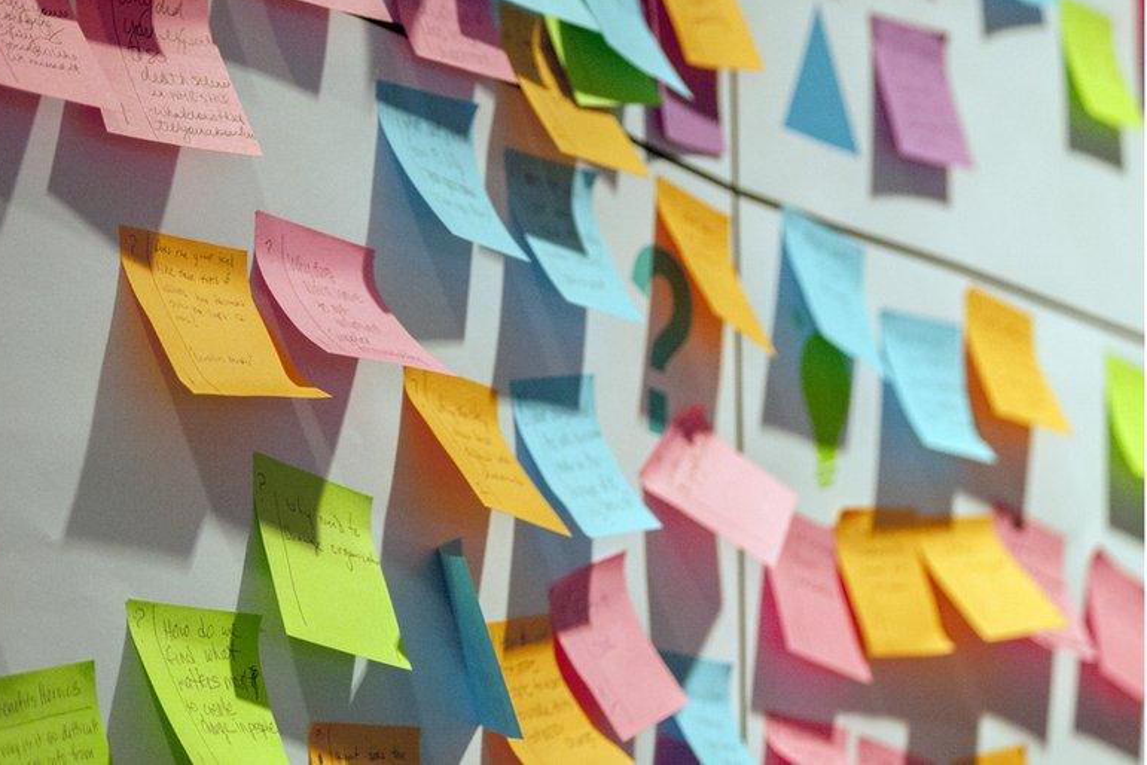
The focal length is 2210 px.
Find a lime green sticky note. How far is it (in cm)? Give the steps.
Pixel: (325, 563)
Opposite edges: (258, 453), (378, 661)
Size in the image = √((378 - 258)² + (661 - 453)²) = 240 px
Actual size ≈ 9.3 cm
Depth = focal length × actual size / size in the image = 2210 × 9.3 / 240 = 85.6 cm
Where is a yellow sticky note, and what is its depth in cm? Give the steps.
Pixel: (207, 316)
Opposite edges: (125, 226), (299, 398)
Size in the image = √((299 - 125)² + (398 - 226)²) = 245 px
Actual size ≈ 9.1 cm
Depth = focal length × actual size / size in the image = 2210 × 9.1 / 245 = 82.1 cm
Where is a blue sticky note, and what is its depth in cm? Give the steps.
Pixel: (476, 646)
Opposite edges: (447, 545), (503, 735)
Size in the image = √((503 - 447)² + (735 - 545)²) = 198 px
Actual size ≈ 8.0 cm
Depth = focal length × actual size / size in the image = 2210 × 8.0 / 198 = 89.3 cm
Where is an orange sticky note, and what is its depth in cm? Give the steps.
Pixel: (708, 258)
Opposite edges: (662, 179), (769, 354)
Size in the image = √((769 - 662)² + (354 - 179)²) = 205 px
Actual size ≈ 9.6 cm
Depth = focal length × actual size / size in the image = 2210 × 9.6 / 205 = 103.5 cm
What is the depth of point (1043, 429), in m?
1.189
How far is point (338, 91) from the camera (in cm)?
89.3
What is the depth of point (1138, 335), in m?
1.260
